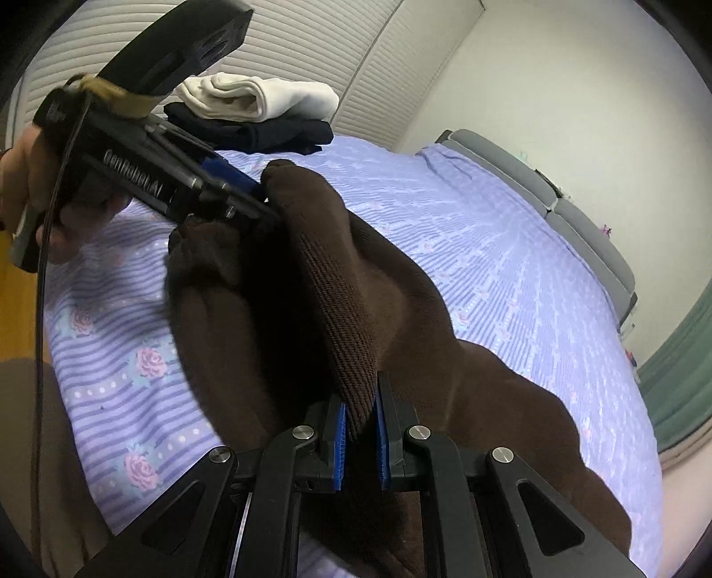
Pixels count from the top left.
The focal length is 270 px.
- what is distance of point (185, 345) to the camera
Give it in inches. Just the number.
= 4.8
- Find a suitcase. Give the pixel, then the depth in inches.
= No suitcase visible.
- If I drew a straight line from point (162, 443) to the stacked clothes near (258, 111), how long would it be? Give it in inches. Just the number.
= 19.2
